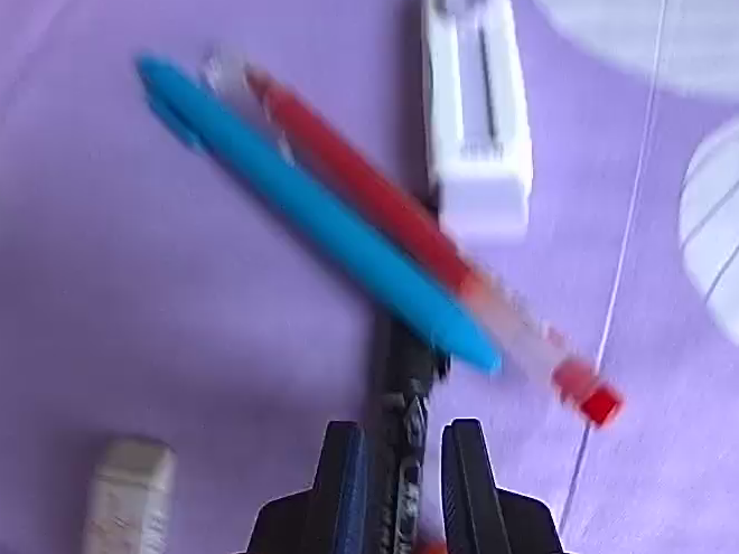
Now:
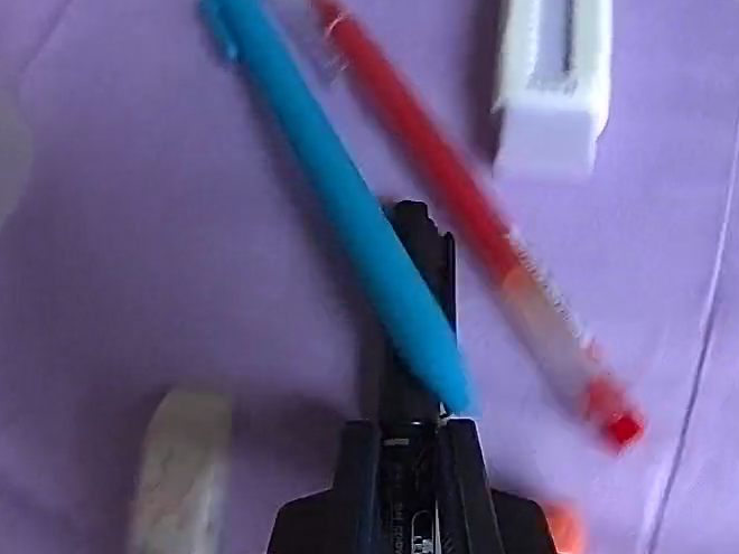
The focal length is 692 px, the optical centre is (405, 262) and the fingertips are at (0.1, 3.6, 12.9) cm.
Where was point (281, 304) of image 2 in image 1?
[223, 360]
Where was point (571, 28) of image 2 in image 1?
[491, 100]
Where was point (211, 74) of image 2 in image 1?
[163, 142]
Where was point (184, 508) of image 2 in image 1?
[128, 547]
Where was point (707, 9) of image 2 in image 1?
[607, 89]
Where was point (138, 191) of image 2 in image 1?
[93, 255]
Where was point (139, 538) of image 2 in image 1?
out of view
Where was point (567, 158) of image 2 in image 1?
[502, 215]
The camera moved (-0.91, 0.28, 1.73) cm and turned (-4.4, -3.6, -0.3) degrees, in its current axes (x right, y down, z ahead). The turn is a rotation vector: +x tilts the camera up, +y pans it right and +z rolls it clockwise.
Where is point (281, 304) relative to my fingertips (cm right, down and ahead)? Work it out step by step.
Match in image 1: (223, 360)
Lens distortion: too large to triangulate
Depth by eye ~ 14.7 cm
Right of the camera = (x - centre x) * depth / focal length = (281 - 405) * 14.7 / 692 = -2.6 cm
Down from the camera = (y - centre y) * depth / focal length = (304 - 262) * 14.7 / 692 = 0.9 cm
From the fingertips = (right, down, depth) - fingertips = (-2.6, 0.9, 14.7) - (0.1, 3.6, 12.9) = (-2.7, -2.7, 1.8) cm
If I closed now, would that point be between the fingertips? no
